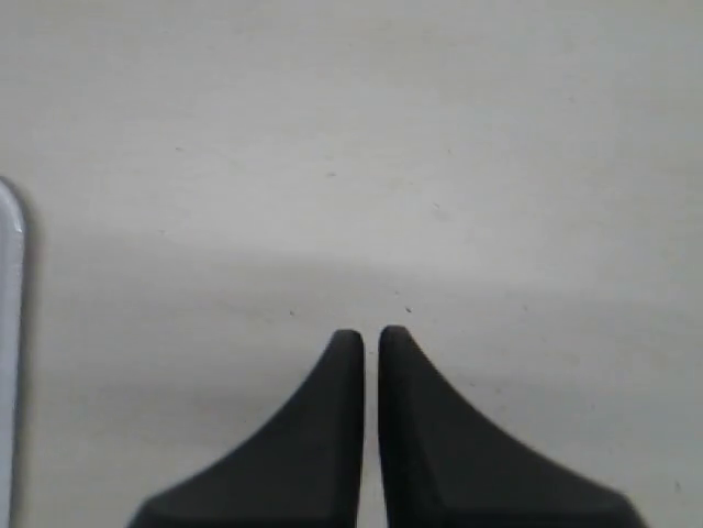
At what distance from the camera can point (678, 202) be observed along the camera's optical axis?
0.970 ft

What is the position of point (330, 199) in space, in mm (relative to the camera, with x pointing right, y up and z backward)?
(-11, 22, -279)

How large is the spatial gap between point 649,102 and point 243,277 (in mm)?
237

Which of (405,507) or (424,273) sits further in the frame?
(424,273)

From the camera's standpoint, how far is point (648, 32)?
0.976ft

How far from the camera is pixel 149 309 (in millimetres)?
269

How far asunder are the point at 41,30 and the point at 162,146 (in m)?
0.080

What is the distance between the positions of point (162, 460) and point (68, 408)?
0.051 m

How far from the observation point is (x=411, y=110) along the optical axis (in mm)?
284

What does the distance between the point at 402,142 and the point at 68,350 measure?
0.195 m

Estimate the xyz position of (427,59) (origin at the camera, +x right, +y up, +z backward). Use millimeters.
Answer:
(41, 96, -286)

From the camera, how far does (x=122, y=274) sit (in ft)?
0.880

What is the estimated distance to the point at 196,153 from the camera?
0.273 m

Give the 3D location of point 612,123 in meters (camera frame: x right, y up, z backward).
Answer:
(0.141, 0.064, -0.294)

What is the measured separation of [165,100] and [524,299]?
0.210 m

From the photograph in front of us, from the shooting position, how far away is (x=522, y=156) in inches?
11.36

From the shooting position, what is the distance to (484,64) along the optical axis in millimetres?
288

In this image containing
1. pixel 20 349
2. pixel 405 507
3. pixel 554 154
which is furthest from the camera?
pixel 554 154

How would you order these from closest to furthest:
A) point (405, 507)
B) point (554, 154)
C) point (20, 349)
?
point (405, 507)
point (20, 349)
point (554, 154)

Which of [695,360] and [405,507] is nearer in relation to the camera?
[405,507]

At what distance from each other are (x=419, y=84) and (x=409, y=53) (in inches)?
0.66

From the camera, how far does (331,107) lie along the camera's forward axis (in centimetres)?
28.0
